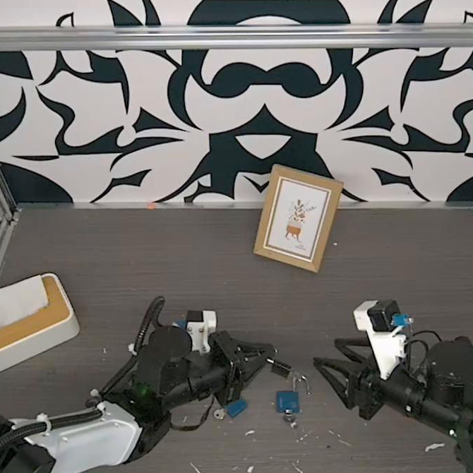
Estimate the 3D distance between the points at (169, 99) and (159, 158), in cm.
14.9
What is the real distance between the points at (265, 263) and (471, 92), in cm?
53.7
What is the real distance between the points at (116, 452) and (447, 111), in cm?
92.4
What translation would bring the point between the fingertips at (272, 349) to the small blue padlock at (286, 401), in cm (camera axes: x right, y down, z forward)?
3.2, 10.6, 10.1
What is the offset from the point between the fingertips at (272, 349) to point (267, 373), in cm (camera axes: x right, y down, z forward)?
0.1, 6.5, 13.7
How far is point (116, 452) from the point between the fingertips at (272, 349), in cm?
29.6
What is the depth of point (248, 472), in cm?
86.5
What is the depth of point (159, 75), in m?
1.029
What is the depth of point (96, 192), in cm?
125.9
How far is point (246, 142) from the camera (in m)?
1.159
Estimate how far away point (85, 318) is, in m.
1.053
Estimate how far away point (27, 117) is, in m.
1.098
